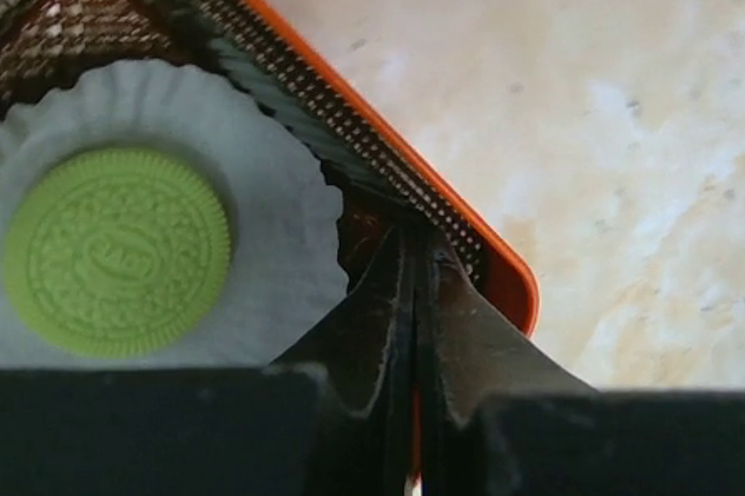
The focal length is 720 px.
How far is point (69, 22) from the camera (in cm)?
13.5
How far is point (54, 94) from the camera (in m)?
0.13
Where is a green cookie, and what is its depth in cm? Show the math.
Position in the image: (117, 249)
Opposite edges: (41, 336), (194, 168)
Size in pixels = sqrt((194 - 41)**2 + (336 - 168)**2) = 227 px
Actual size ~ 4.2 cm
Distance = focal length * actual size / size in pixels = 720 * 4.2 / 227 = 13.3 cm
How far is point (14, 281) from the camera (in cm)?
13.1
